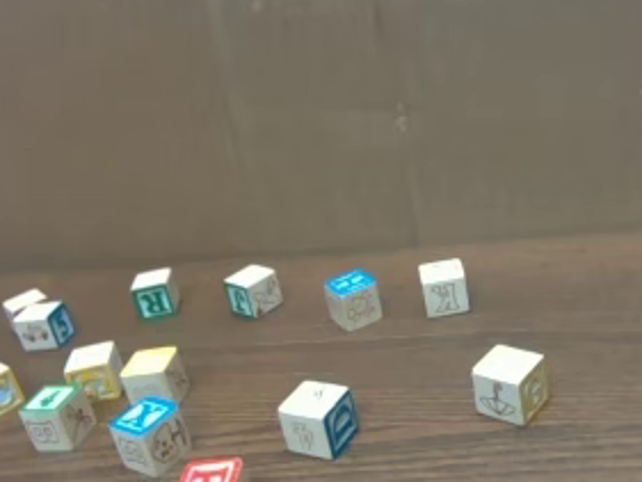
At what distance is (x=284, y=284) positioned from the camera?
0.634 meters

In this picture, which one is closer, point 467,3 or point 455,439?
point 455,439

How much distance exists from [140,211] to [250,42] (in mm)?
211

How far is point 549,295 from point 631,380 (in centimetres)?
11.9

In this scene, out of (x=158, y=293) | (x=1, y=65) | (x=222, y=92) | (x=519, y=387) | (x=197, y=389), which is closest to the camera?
(x=519, y=387)

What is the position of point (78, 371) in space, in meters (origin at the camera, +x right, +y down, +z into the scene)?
(-0.160, 0.088, 0.505)

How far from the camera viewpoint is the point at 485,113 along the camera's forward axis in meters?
0.586

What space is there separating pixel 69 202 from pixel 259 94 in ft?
0.814

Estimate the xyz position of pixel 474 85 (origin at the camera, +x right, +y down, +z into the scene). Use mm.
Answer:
(121, -121, 580)

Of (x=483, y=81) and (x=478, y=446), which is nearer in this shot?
(x=478, y=446)

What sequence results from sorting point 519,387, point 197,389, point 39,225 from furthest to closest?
1. point 39,225
2. point 197,389
3. point 519,387

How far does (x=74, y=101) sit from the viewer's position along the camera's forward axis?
0.714 m

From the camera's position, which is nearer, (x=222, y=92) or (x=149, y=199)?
(x=222, y=92)

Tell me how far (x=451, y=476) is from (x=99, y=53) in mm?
498

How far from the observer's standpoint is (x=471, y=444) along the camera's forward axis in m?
0.383

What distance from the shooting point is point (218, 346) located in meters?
0.553

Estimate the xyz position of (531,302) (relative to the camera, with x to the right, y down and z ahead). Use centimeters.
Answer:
(14.9, 4.3, 51.1)

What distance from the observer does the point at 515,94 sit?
0.572m

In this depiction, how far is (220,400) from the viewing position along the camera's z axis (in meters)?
0.483

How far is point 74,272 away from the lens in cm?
77.5

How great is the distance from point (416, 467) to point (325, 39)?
0.362 m

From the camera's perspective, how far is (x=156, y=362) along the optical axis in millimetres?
484

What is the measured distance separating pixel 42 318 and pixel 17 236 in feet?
0.792
